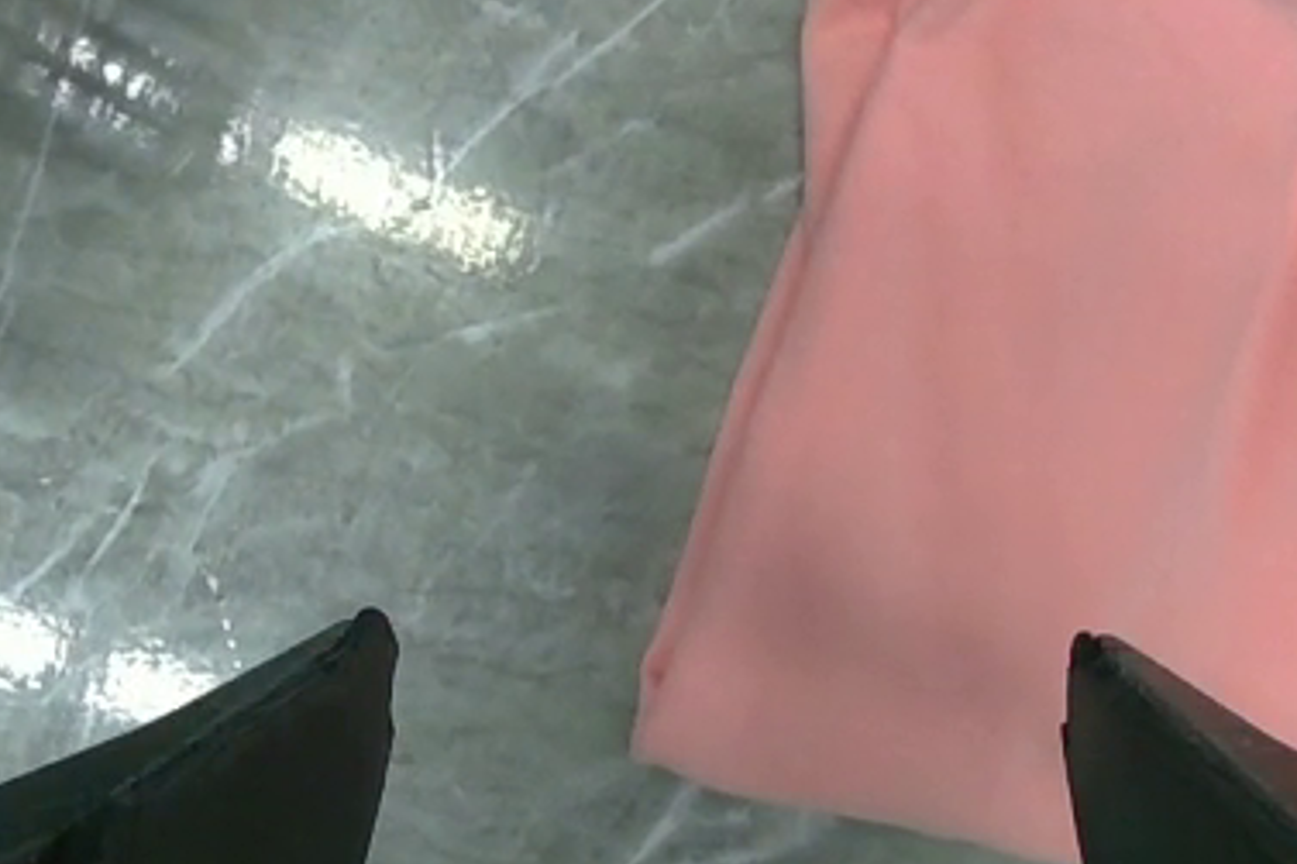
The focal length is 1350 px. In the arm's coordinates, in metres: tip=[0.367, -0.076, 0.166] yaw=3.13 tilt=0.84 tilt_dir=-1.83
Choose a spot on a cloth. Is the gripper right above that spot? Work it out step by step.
Cloth: pixel (1253, 297)
Where the gripper would land: (573, 525)
Offset right in the picture: about 0.147 m
Offset up in the picture: about 0.052 m
Picture right, in the arm's axes = (cos(yaw), sin(yaw)) = (cos(3.13), sin(3.13)) = (-1.000, 0.012)
Picture up, in the arm's axes = (-sin(yaw), cos(yaw)) = (-0.012, -1.000)
Move = offset right * picture right + offset up * picture up = 0.147 * (-1.000, 0.012) + 0.052 * (-0.012, -1.000) = (-0.148, -0.050) m
New position = tip + move = (0.367, -0.076) + (-0.148, -0.050) = (0.219, -0.126) m
Length of the move = sqrt((-0.148)^2 + (-0.050)^2) = 0.156 m
Lined up (within 0.02 m)? 0.156 >= 0.02, so no
